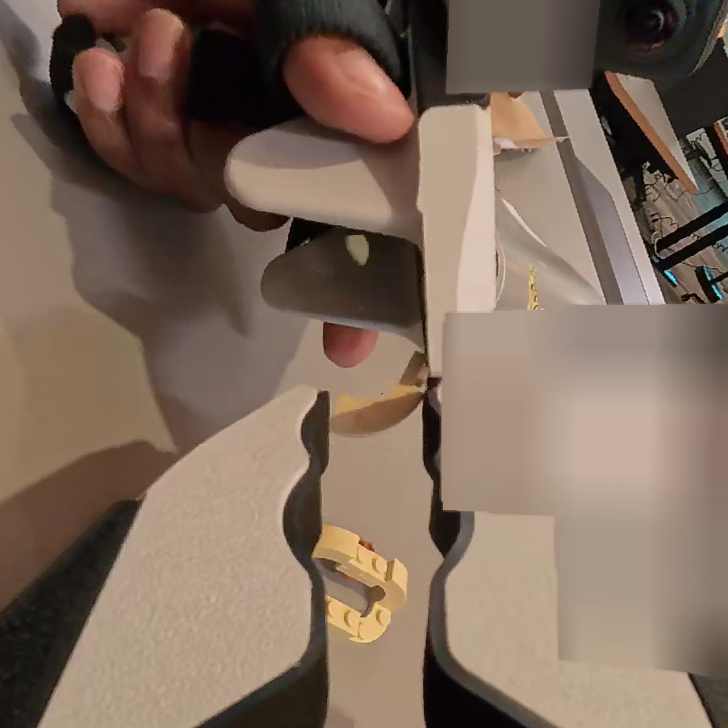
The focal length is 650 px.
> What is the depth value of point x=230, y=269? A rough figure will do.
The camera is 24 cm from point x=230, y=269.
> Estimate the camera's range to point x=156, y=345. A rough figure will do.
About 20 cm.
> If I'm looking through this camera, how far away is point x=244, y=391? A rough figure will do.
It's about 22 cm away.
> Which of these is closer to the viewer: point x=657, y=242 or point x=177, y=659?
I'd say point x=177, y=659.
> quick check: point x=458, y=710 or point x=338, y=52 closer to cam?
Point x=458, y=710.
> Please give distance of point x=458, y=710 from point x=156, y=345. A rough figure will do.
It comes to 16 cm.
